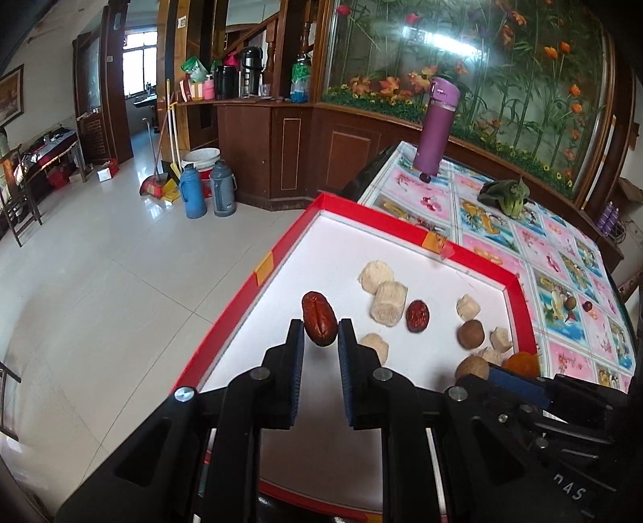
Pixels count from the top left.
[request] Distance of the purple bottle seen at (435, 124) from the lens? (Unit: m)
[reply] 0.414 metres
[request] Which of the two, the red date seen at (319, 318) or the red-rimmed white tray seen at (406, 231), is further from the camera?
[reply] the red-rimmed white tray
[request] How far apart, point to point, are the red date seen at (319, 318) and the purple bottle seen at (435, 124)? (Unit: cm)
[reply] 49.9 centimetres
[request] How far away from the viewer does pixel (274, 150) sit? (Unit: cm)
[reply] 133.3 centimetres
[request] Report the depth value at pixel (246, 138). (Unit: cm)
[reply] 131.5 centimetres
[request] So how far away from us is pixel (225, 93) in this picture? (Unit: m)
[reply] 1.167 metres
